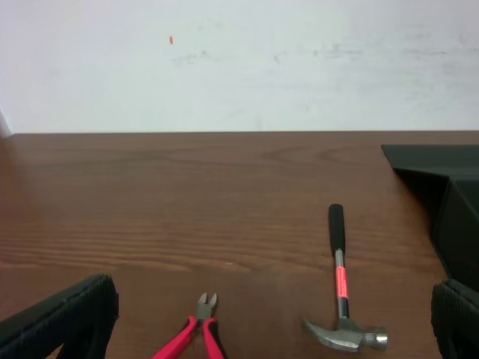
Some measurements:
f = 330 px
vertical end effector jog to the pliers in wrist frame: 14.8cm down.
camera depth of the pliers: 26.6cm.
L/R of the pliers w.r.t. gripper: Left.
